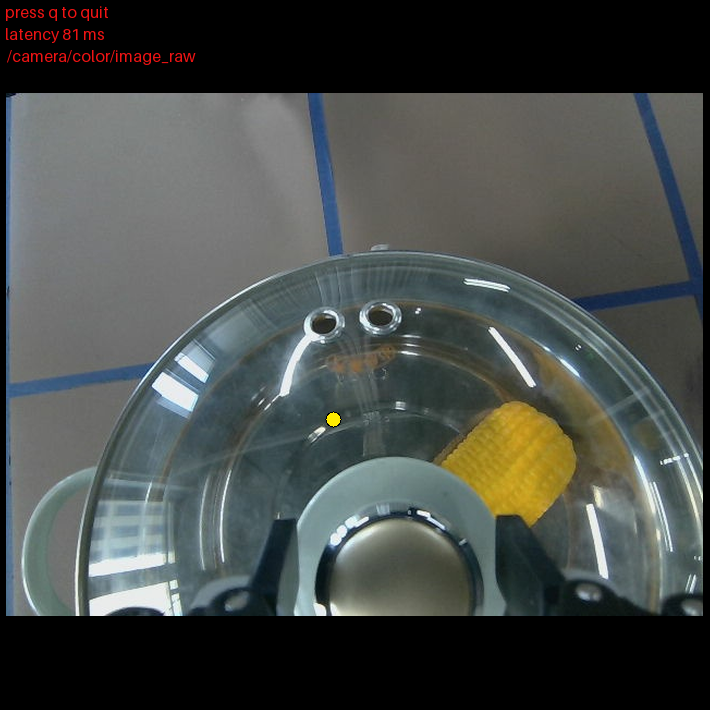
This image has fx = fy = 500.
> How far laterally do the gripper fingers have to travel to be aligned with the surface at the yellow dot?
left 1.0 inches
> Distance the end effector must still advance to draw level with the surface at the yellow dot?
4.1 inches
